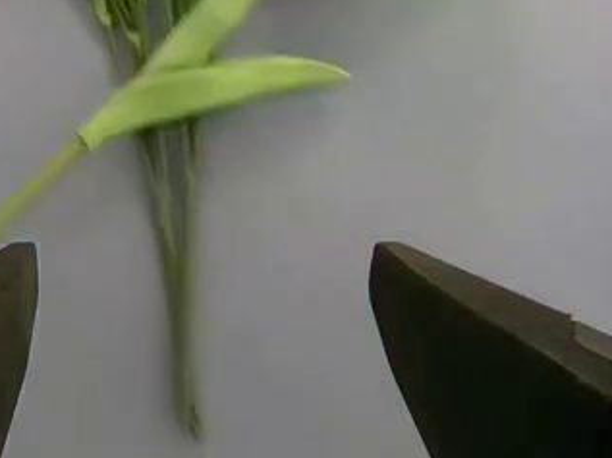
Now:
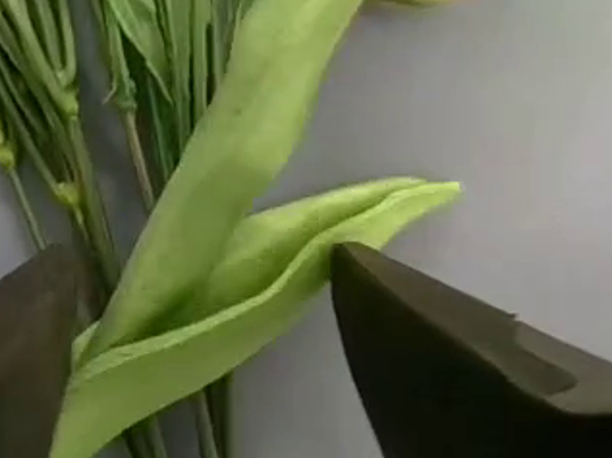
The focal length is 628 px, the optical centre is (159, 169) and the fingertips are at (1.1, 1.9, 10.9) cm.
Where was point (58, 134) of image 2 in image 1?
[134, 10]
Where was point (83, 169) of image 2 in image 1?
[146, 30]
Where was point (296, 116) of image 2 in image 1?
[245, 3]
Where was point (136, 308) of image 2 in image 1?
[156, 66]
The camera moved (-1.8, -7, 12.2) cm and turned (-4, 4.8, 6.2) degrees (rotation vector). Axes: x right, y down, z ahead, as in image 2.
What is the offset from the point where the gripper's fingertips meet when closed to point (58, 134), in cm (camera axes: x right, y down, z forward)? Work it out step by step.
Same point in image 1: (134, 10)
Lens distortion: small
With the camera's turn undone = (134, 10) rotated by (4, -4.8, -6.2) degrees = (60, -32)
Parallax in y = -32 − 134 = -166 px
Pixels from centre = -32 − 169 = -201 px
Depth = (focal length × move down − pixels from centre × move ahead) ÷ parallax = (628 × (-7) − (-201) × 12.2) ÷ (-166) = (-4396 − (-2452.2)) ÷ (-166) = -1943.8 ÷ (-166) = 11.7 cm
Right of the camera = (x − centre x) × depth ÷ focal length = (58 − 159) × 11.7 ÷ 628 = -1.9 cm
Down from the camera = (y − centre y) × depth ÷ focal length = (134 − 169) × 11.7 ÷ 628 = -0.7 cm
From the fingertips = (right, down, depth) − fingertips = (-1.9, -0.7, 11.7) − (1.1, 1.9, 10.9) = (-3.0, -2.6, 0.8) cm
Between the fingers? no
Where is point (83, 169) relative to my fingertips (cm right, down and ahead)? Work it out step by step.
Same point in image 1: (146, 30)
Lens distortion: small
With the camera's turn undone = (146, 30) rotated by (4, -4.8, -6.2) degrees = (75, -13)
Parallax in y = -13 − 169 = -182 px
Pixels from centre = -13 − 169 = -182 px
Depth = (focal length × move down − pixels from centre × move ahead) ÷ parallax = (628 × (-7) − (-182) × 12.2) ÷ (-182) = (-4396 − (-2220.4)) ÷ (-182) = -2175.6 ÷ (-182) = 12.0 cm
Right of the camera = (x − centre x) × depth ÷ focal length = (83 − 159) × 12.0 ÷ 628 = -1.5 cm
Down from the camera = (y − centre y) × depth ÷ focal length = (169 − 169) × 12.0 ÷ 628 = 0.0 cm
From the fingertips = (right, down, depth) − fingertips = (-1.5, 0.0, 12.0) − (1.1, 1.9, 10.9) = (-2.6, -1.9, 1.1) cm
Between the fingers? no
